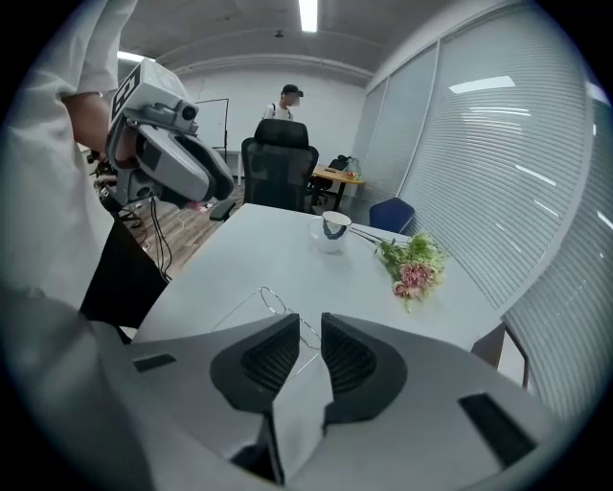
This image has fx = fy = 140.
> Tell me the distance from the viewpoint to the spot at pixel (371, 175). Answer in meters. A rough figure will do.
1.75
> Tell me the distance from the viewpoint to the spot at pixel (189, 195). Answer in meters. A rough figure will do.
0.09
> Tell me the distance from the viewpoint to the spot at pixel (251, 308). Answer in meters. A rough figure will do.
0.22
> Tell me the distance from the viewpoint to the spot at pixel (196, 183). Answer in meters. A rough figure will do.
0.09
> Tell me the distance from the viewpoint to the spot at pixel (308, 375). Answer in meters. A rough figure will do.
0.15
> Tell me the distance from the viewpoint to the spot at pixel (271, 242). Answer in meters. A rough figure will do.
0.37
